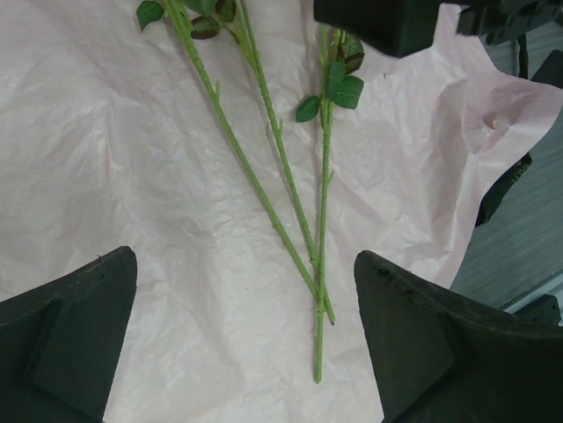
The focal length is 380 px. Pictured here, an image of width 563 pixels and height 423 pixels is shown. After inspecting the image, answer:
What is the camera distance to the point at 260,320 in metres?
0.32

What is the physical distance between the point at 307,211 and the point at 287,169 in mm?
45

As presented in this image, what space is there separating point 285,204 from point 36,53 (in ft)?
0.70

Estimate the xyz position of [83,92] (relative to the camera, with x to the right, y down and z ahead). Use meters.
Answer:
(-0.137, -0.082, 0.252)

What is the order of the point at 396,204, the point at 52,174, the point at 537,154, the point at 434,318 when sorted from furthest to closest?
the point at 537,154 → the point at 396,204 → the point at 52,174 → the point at 434,318

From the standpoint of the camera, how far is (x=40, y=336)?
7.7cm

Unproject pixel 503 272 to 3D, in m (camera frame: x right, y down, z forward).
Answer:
(0.263, 0.073, 0.472)

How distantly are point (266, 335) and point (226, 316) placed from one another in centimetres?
4.2

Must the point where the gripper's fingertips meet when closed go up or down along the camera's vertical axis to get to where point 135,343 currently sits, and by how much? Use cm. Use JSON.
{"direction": "down", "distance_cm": 7.7}

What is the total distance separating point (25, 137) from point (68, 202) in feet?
0.16

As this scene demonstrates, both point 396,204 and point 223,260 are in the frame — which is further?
point 396,204

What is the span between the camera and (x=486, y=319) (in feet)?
0.27

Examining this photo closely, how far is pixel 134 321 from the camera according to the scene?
0.880 ft

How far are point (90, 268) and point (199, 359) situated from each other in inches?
8.00

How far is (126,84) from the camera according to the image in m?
0.27

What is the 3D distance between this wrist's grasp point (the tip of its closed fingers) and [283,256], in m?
0.18

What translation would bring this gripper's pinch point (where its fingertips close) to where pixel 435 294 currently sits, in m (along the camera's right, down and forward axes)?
(0.053, 0.002, -0.050)

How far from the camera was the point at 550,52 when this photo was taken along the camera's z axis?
52.1 cm

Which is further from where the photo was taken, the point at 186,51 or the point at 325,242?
the point at 325,242

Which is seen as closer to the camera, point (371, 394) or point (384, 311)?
point (384, 311)

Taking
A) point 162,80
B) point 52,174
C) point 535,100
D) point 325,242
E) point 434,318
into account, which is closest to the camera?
point 434,318

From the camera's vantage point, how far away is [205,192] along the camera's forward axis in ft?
0.98

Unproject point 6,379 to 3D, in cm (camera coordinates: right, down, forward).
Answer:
(-5.1, 3.1, 6.6)

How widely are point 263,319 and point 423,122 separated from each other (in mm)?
252

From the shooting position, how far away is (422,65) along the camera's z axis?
389 millimetres

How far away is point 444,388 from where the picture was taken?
0.273ft

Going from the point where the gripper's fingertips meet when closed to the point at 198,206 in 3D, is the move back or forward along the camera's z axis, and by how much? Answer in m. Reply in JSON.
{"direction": "forward", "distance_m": 0.146}
